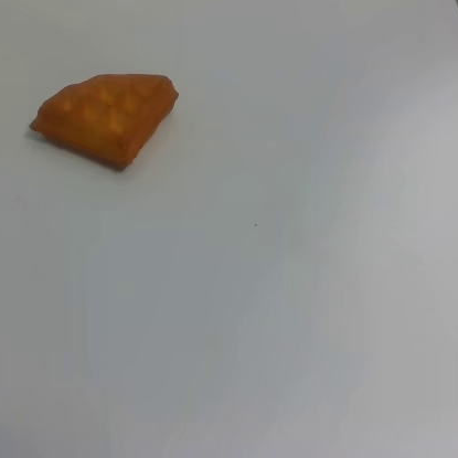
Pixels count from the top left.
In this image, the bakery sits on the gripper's left.
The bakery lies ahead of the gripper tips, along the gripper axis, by 37.8 centimeters.
